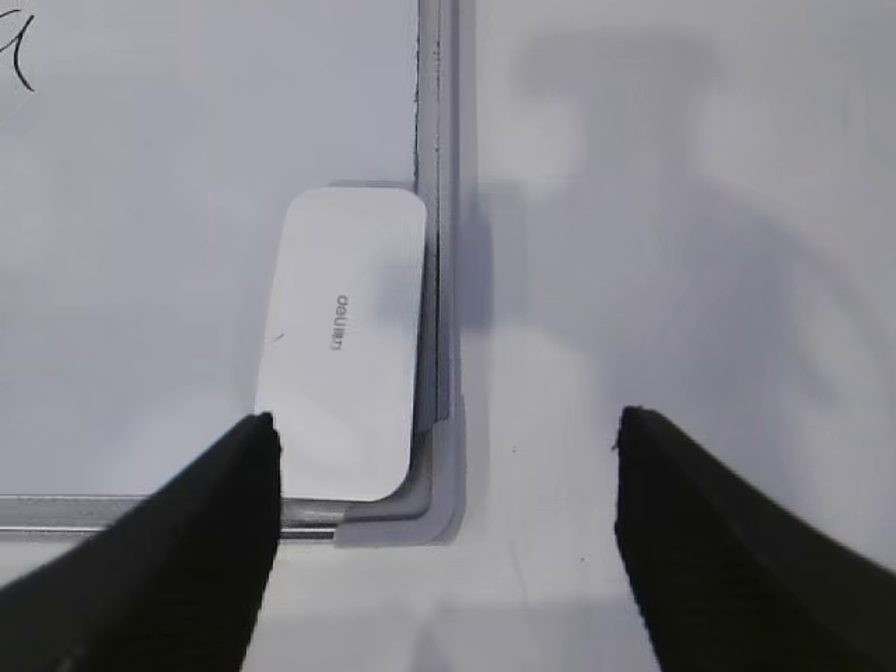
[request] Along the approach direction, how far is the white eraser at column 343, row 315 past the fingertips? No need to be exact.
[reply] The forward offset of the white eraser at column 343, row 315 from the gripper's fingertips along the gripper's pointing direction is 15 cm.
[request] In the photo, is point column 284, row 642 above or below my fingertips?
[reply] In the photo, point column 284, row 642 is below the fingertips.
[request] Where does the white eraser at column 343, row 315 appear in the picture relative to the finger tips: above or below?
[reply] In the picture, the white eraser at column 343, row 315 is above the finger tips.
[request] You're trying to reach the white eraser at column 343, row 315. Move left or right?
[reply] To center on the white eraser at column 343, row 315, the arm must translate left.
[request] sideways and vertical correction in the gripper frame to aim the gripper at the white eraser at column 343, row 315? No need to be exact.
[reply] The alignment correction needed for the white eraser at column 343, row 315 in the tool frame is 4 cm to the left and 4 cm down.
